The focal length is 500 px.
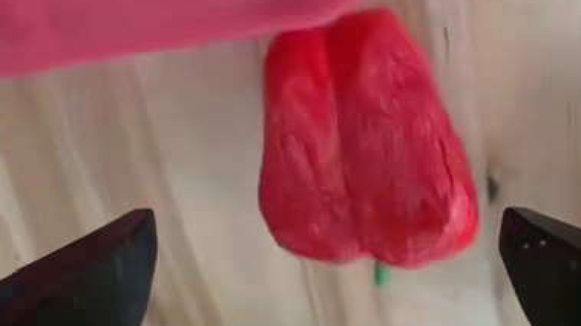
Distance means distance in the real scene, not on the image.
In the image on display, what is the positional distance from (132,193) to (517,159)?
0.15 m

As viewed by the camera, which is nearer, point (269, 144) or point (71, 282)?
point (71, 282)

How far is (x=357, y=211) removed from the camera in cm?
13.4

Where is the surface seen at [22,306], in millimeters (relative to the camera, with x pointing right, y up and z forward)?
(-35, -19, 65)

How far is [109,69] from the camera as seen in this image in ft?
0.66

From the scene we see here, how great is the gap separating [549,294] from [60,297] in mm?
82

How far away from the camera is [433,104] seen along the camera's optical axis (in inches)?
5.19

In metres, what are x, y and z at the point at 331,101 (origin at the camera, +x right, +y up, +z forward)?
(0.011, 0.017, 0.134)

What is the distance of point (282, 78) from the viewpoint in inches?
5.47

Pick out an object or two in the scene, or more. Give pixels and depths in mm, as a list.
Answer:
- red pepper (362,136): 132 mm

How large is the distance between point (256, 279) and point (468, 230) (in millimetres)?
110

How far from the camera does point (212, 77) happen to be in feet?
0.63

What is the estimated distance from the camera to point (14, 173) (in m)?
0.23

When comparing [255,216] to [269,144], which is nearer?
[269,144]

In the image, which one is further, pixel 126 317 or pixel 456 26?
pixel 456 26

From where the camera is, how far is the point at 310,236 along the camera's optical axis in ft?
0.46

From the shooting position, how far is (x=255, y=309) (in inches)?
8.73
